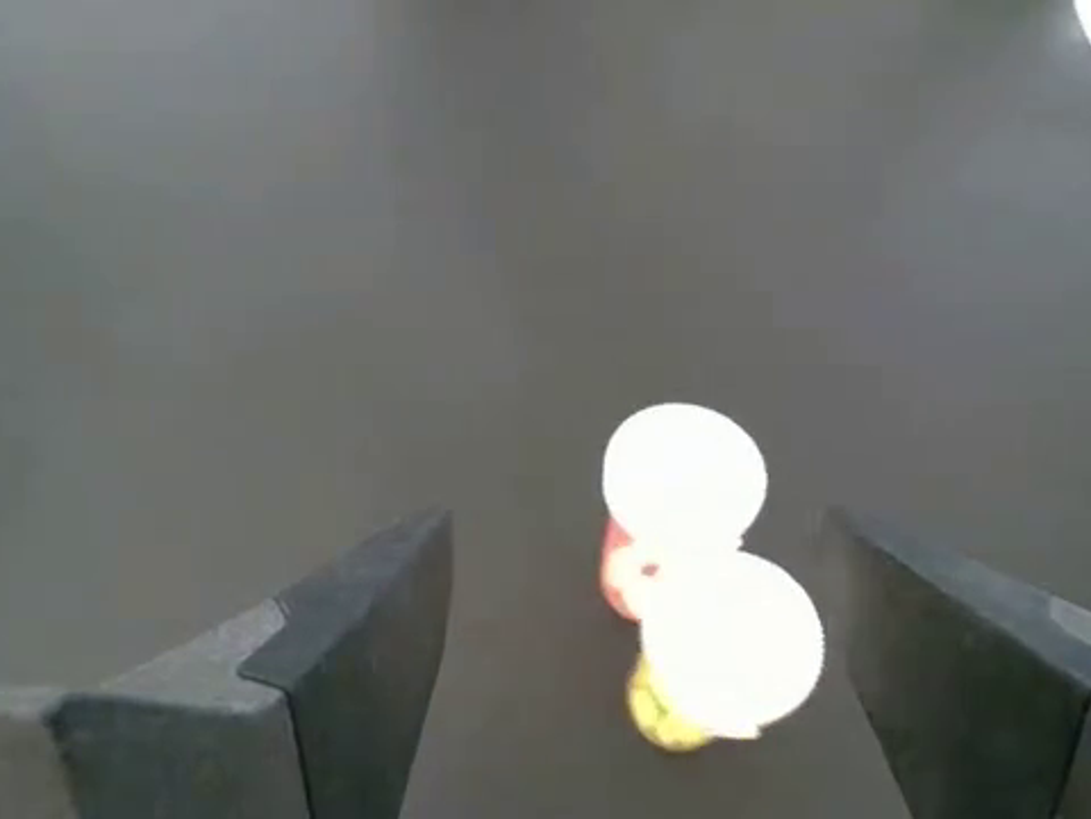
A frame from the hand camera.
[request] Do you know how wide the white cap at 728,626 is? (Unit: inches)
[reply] Just about 1.1 inches.
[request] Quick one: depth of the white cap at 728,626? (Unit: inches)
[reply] It's roughly 4.8 inches from the lens.
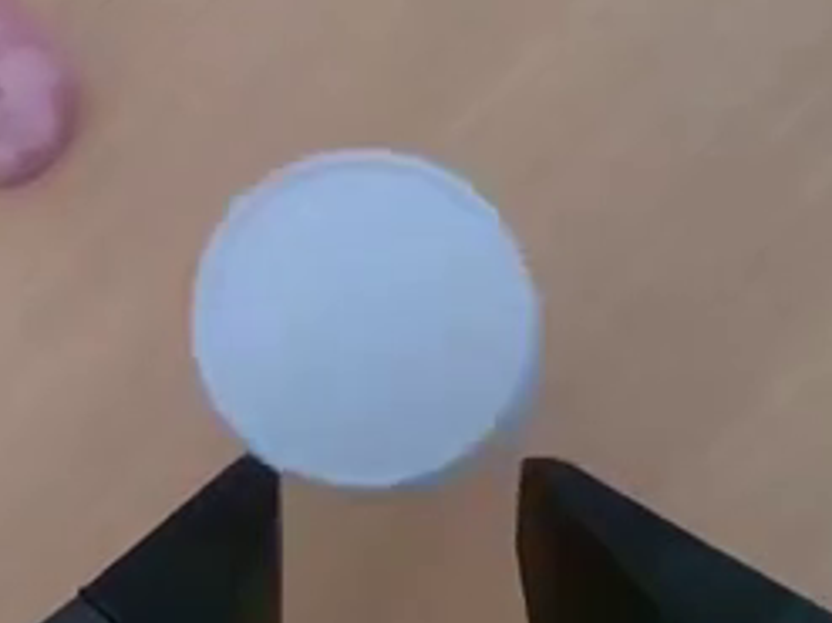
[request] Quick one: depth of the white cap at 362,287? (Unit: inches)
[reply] It's roughly 3.7 inches from the lens.
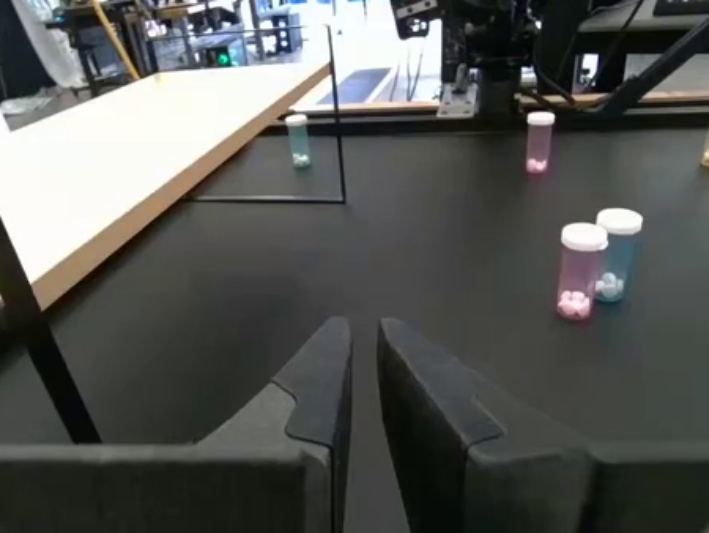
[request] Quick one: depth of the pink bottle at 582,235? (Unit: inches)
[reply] It's roughly 12.8 inches from the lens.
